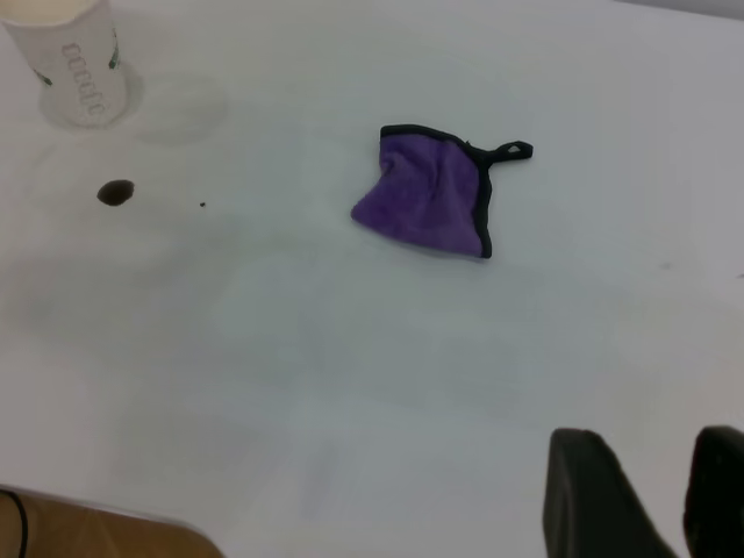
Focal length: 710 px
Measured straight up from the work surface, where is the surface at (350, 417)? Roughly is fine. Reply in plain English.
Its height is 0 inches.
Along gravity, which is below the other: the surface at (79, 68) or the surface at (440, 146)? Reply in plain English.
It's the surface at (440, 146).
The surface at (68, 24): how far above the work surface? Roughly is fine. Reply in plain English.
Its height is 5 inches.
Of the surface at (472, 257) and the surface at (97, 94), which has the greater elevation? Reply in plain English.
It's the surface at (97, 94).
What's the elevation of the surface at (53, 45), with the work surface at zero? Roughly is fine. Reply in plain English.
It's 4 inches up.
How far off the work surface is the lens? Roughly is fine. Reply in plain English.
It's 18 inches up.
